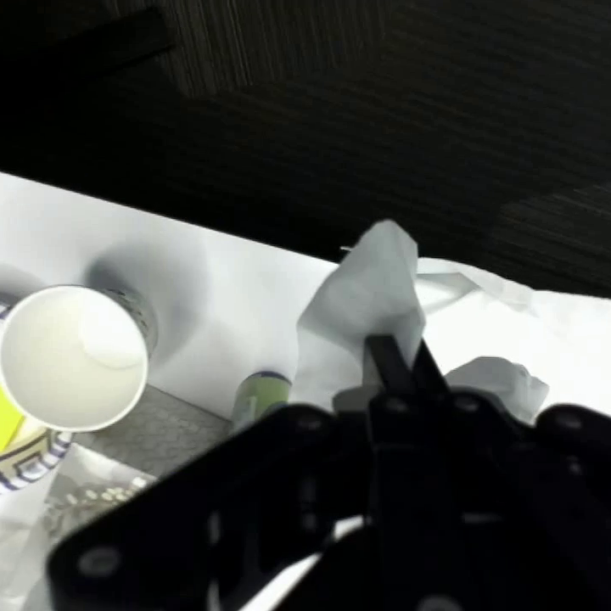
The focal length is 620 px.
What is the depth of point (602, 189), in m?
1.246
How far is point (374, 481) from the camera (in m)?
0.097
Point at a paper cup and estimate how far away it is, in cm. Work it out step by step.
Pixel: (76, 344)
Edge pixels: (0, 349), (148, 367)
Apparent size = sqrt((148 - 0)**2 + (367 - 349)**2) = 149 px
Real size ~ 8.7 cm
Distance = focal length * real size / apparent size = 620 * 8.7 / 149 = 36.2 cm
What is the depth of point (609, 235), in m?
1.266
